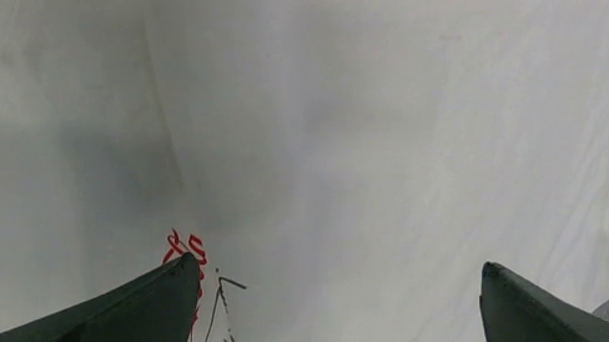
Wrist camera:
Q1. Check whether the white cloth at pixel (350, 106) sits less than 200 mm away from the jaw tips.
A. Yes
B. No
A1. A. Yes

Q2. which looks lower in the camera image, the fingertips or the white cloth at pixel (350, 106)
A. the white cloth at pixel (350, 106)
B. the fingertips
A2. B. the fingertips

